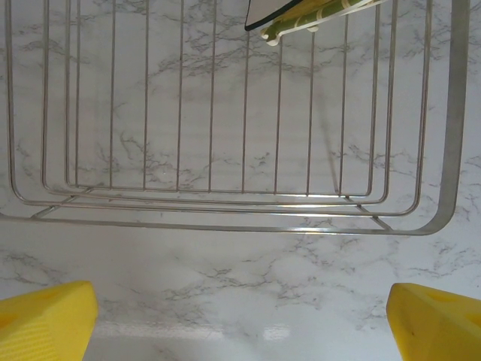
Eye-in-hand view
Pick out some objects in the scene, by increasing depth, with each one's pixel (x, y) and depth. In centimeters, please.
- green and white cloth: [282, 25], 23.6 cm
- metal wire basket: [152, 113], 29.1 cm

